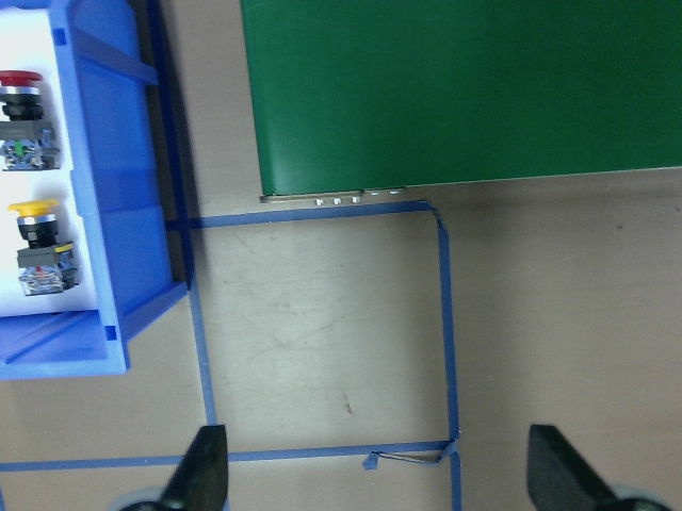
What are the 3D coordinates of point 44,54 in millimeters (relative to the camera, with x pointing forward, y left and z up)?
(405, 247, 167)

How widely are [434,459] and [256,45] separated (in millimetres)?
414

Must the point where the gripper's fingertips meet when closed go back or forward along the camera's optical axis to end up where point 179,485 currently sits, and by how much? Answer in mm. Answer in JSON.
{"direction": "back", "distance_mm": 48}

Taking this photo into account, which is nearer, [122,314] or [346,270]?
[122,314]

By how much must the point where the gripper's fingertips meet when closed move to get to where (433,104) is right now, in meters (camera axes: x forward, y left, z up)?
(0.211, -0.055, 0.172)

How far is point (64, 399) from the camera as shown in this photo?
49.5cm

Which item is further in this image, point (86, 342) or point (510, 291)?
point (510, 291)

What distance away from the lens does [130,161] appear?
1.294 ft

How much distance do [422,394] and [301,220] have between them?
0.678 ft

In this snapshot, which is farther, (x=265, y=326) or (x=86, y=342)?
(x=265, y=326)

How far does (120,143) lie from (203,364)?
0.732ft

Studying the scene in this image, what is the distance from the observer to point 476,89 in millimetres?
369

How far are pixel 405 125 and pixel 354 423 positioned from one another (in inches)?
11.52

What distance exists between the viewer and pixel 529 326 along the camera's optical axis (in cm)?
47.1

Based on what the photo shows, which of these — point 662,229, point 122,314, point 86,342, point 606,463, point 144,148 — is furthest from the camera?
point 606,463

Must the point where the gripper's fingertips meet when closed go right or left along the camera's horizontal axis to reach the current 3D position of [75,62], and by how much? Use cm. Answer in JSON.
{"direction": "left", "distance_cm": 17.7}

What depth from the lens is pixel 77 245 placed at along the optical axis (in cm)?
43.2

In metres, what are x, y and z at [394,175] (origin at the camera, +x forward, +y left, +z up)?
(0.380, -0.039, 0.063)

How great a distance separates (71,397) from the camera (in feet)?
1.622

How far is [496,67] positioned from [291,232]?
0.221 metres

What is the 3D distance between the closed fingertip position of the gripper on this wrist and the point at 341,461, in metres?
0.371

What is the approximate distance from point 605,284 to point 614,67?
198 millimetres

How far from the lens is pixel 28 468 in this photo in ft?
1.672

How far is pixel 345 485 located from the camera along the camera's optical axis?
0.504 metres

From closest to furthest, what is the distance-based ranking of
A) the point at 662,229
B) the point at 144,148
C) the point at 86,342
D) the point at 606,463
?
the point at 86,342 < the point at 144,148 < the point at 662,229 < the point at 606,463

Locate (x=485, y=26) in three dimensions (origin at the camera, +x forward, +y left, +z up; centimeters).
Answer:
(36.1, -10.4, 17.0)

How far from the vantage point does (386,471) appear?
1.641ft
